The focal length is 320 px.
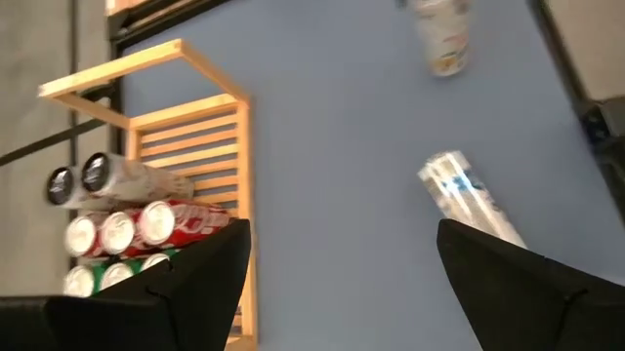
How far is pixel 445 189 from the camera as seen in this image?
0.362 m

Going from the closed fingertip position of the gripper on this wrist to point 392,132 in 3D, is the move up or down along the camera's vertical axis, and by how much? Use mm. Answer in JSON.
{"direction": "up", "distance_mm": 86}

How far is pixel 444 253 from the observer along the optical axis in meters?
0.103

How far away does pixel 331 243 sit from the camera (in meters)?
0.446

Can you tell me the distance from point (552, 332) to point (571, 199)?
1.287 feet

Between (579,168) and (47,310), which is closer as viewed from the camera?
(47,310)

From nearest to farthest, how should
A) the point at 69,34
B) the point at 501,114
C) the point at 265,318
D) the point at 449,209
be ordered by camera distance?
the point at 449,209 → the point at 501,114 → the point at 265,318 → the point at 69,34

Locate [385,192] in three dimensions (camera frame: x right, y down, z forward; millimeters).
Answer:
(96, 19, 436)

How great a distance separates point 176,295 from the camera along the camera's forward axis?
0.061m

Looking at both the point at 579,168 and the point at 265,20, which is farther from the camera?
the point at 265,20

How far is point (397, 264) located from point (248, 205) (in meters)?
0.234

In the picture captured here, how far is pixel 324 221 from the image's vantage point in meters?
0.456

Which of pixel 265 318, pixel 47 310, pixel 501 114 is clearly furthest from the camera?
pixel 265 318

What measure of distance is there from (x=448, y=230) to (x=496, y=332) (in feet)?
0.101

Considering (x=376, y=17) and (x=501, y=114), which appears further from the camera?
(x=376, y=17)

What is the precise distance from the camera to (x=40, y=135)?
1941mm

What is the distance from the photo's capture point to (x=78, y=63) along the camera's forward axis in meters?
1.944

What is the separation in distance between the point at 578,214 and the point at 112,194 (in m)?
0.568

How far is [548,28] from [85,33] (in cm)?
245.9

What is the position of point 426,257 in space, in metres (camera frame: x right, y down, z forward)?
(0.141, 0.101, 0.402)

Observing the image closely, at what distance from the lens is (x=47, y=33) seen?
210.4cm

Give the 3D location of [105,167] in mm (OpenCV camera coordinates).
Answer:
(-268, -15, 401)

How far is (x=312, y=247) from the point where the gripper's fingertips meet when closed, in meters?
0.354

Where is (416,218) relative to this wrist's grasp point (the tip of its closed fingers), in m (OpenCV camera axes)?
(0.123, 0.034, 0.306)

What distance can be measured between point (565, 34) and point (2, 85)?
10.048ft

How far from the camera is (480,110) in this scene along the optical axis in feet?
1.365

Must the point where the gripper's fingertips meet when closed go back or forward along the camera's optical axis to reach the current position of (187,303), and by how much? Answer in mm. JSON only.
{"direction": "back", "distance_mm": 44}
